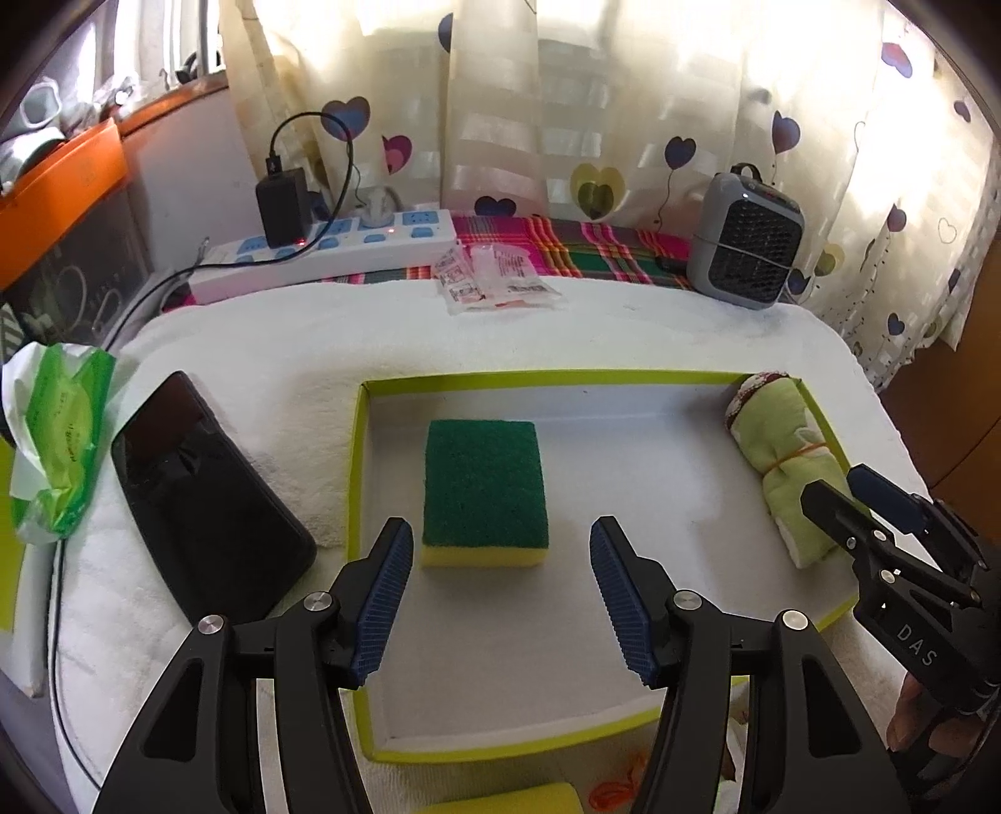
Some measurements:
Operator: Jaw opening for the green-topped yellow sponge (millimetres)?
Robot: 45 millimeters
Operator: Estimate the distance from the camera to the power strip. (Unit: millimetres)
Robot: 275 millimeters
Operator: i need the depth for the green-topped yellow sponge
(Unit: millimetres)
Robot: 142 millimeters
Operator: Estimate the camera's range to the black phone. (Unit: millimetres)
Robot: 141 millimeters
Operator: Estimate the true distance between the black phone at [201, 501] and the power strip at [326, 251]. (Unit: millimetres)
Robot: 225 millimeters
